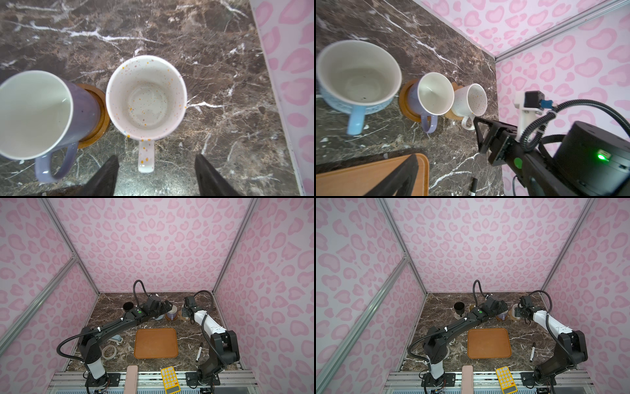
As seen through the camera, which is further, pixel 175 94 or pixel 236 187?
pixel 236 187

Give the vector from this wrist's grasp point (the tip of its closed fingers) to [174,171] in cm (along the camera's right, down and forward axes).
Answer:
(3.6, 8.0, 11.3)

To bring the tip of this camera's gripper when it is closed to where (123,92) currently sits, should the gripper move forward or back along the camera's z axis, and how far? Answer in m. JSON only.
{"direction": "forward", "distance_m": 0.062}

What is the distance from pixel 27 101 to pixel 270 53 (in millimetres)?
532

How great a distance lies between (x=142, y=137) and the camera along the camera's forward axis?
0.386 ft

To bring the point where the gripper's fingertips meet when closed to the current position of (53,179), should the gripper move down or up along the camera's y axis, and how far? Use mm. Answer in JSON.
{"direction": "down", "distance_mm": 38}

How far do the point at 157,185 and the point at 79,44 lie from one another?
30.5cm

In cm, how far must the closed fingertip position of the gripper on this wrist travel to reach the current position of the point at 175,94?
8.4

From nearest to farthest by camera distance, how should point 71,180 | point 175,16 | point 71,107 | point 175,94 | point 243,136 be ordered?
point 71,107, point 175,94, point 71,180, point 243,136, point 175,16

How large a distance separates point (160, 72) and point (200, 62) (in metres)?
0.139

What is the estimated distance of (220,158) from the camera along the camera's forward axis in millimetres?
217

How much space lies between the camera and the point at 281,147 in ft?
0.755

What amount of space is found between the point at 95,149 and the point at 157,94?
151 mm

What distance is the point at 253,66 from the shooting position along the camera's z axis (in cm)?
25.3

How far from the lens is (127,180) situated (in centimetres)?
20.0

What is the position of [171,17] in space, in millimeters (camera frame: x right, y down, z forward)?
(37, -176, 257)

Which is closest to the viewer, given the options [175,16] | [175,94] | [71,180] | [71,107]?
[71,107]

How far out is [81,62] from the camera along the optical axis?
0.225m

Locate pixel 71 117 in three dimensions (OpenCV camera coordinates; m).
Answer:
(-0.091, 0.020, 0.119)

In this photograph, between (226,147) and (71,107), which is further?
(226,147)

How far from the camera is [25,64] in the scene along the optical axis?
0.217 m

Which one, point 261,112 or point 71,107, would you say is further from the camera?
point 261,112

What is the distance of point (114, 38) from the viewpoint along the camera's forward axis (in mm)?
238

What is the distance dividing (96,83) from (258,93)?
350 millimetres

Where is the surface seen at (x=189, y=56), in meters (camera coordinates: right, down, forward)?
(0.075, -0.086, 0.245)

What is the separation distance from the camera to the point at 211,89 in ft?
0.778

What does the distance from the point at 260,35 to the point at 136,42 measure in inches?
11.86
